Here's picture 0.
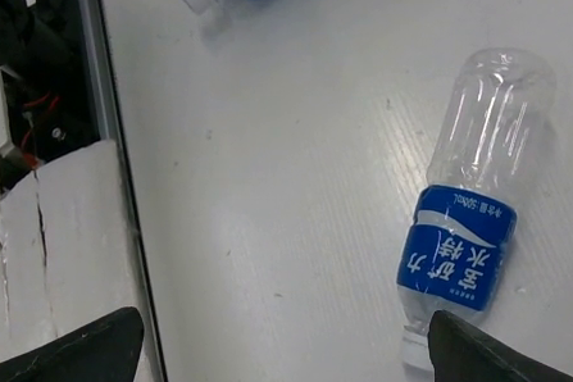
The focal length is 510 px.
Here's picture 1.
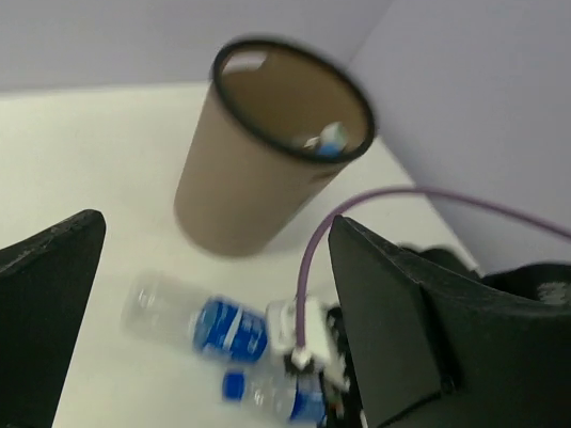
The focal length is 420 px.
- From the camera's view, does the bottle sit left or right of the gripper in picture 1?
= left
